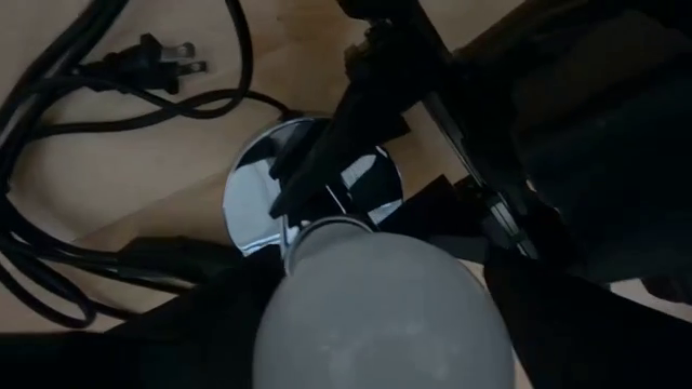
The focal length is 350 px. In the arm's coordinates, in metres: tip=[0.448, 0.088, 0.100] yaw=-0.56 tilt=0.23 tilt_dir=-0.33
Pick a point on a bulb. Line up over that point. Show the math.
Bulb: pixel (378, 314)
Where the gripper would land: (383, 256)
Error right in the picture ≈ -0.012 m
Error up in the picture ≈ 0.006 m (measured parallel to the ground, though from here the point appears below the landing spot)
Picture right, in the arm's axes = (cos(yaw), sin(yaw)) = (cos(-0.56), sin(-0.56)) = (0.847, -0.531)
Picture up, in the arm's axes = (-sin(yaw), cos(yaw)) = (0.531, 0.847)
Move = error right * picture right + error up * picture up = -0.012 * (0.847, -0.531) + 0.006 * (0.531, 0.847) = (-0.007, 0.011) m
Target = tip + move = (0.448, 0.088) + (-0.007, 0.011) = (0.441, 0.099) m
Distance to move = sqrt((-0.007)^2 + 0.011^2) = 0.013 m
Lined up to begin with (within 0.02 m)? 0.013 < 0.02, so yes
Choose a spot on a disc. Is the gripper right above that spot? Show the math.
Disc: pixel (261, 178)
Where the gripper would land: (383, 256)
Error right in the picture ≈ -0.038 m
Error up in the picture ≈ 0.004 m
Picture right, in the arm's axes = (cos(yaw), sin(yaw)) = (cos(-0.56), sin(-0.56)) = (0.847, -0.531)
Picture up, in the arm's axes = (-sin(yaw), cos(yaw)) = (0.531, 0.847)
Move = error right * picture right + error up * picture up = -0.038 * (0.847, -0.531) + 0.004 * (0.531, 0.847) = (-0.030, 0.024) m
Target = tip + move = (0.448, 0.088) + (-0.030, 0.024) = (0.418, 0.112) m
Distance to move = sqrt((-0.030)^2 + 0.024^2) = 0.038 m
Lined up (within 0.02 m)? 0.038 >= 0.02, so no
